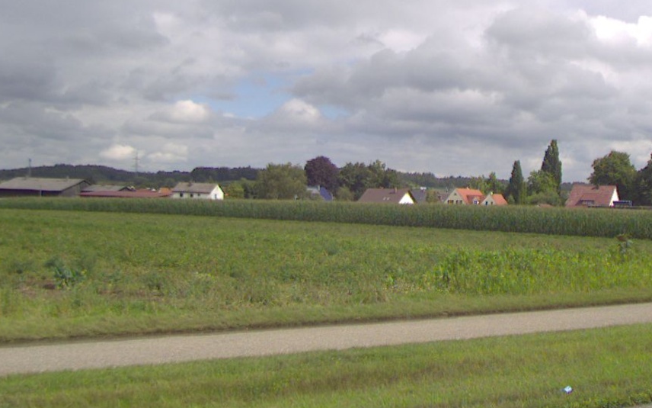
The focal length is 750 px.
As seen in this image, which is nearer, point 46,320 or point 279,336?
point 279,336

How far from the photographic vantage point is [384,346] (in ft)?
29.5

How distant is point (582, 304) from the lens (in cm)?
1388

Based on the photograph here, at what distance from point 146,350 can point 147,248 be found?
61.4 feet

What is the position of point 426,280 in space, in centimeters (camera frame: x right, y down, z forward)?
(219, 157, 1591)

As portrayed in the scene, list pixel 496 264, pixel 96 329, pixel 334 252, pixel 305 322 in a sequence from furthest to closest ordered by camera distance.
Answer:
pixel 334 252
pixel 496 264
pixel 305 322
pixel 96 329

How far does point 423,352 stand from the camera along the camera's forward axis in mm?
8830

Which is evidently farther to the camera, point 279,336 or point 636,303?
point 636,303

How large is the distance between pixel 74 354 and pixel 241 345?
191cm

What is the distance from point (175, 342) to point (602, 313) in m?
7.43

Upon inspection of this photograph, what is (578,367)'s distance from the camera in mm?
7676

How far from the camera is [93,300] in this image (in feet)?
40.5

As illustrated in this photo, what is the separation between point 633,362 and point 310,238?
102 feet

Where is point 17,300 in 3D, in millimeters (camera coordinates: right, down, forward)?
(-4597, 1404, 11729)

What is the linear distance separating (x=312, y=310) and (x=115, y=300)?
10.4ft

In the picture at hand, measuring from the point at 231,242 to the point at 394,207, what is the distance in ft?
151

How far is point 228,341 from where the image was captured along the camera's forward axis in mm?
9661

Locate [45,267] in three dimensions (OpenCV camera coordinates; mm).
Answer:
(-7912, 1739, 22091)

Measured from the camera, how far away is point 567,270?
681 inches

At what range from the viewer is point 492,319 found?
38.5ft

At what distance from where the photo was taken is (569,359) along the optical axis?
8435 millimetres

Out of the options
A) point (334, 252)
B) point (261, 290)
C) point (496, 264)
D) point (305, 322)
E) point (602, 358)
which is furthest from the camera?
point (334, 252)

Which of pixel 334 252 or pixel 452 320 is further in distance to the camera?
pixel 334 252
